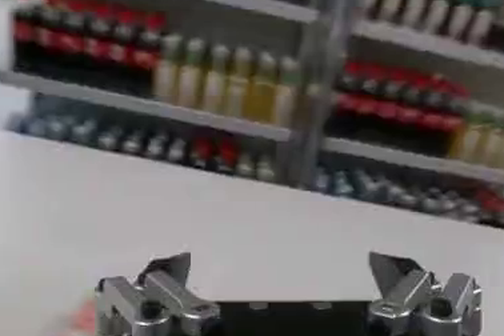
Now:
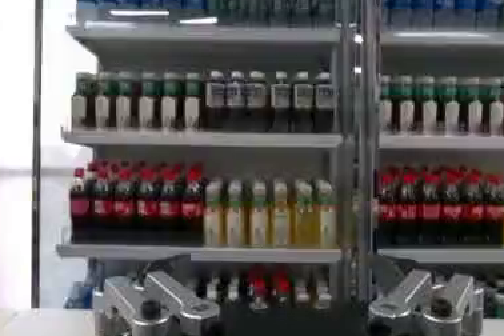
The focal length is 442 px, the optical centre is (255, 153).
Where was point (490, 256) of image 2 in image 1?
[431, 163]
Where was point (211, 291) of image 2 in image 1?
[155, 146]
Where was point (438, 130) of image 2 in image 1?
[418, 27]
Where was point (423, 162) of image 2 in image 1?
[394, 57]
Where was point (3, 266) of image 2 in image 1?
out of view
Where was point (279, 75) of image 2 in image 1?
out of view
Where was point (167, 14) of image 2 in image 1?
out of view
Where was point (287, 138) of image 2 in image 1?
[260, 1]
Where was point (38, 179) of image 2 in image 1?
out of view
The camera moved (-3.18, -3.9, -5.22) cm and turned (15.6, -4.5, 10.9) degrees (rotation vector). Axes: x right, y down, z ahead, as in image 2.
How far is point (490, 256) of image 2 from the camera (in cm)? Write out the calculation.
In image 1: (431, 163)
Lens distortion: small
With the camera's turn undone = (431, 163) rotated by (-15.6, 4.5, -10.9) degrees = (490, 249)
Disparity in y = 249 - 256 = -7 px, too small to triangulate
Depth by eye ≈ 135.0 cm
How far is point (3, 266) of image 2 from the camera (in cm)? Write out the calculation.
In image 1: out of view, so can't triangulate
Depth by eye ≈ 199.9 cm
